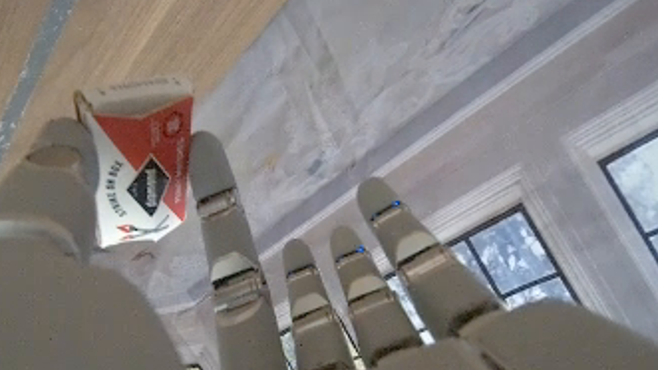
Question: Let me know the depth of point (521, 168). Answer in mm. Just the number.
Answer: 440

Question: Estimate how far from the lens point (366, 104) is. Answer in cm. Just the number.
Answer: 49.1

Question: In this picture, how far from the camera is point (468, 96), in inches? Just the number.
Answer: 17.8

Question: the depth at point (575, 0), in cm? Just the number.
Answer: 41.7

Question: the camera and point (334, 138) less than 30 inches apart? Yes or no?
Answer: yes

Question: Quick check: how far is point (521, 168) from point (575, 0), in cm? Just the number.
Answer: 12.4

